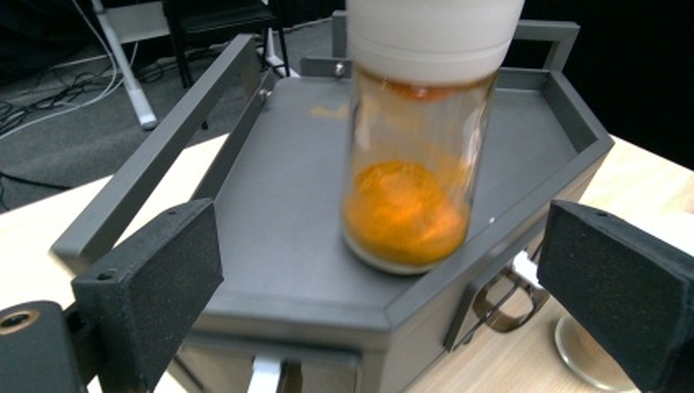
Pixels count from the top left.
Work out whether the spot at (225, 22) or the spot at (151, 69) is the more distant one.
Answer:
Farther: the spot at (151, 69)
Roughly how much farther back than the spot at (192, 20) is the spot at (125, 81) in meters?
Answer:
Depth difference is 0.45 m.
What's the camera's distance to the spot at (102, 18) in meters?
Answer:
Looks like 2.17 m.
